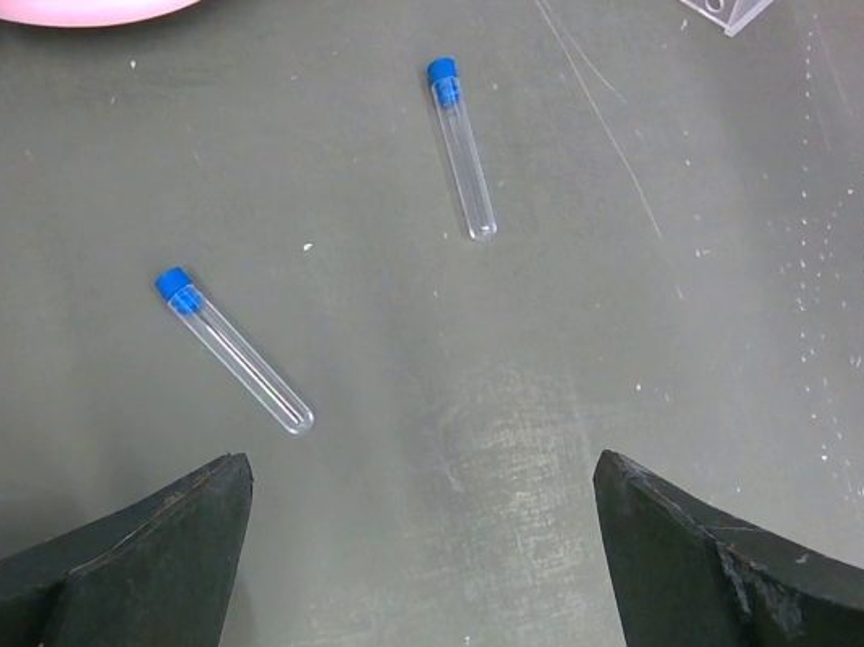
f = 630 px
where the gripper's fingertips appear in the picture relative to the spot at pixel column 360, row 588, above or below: above
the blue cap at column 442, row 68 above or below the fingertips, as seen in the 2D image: above
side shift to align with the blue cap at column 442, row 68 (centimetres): 0.9 right
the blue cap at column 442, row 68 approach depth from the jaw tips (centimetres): 21.6
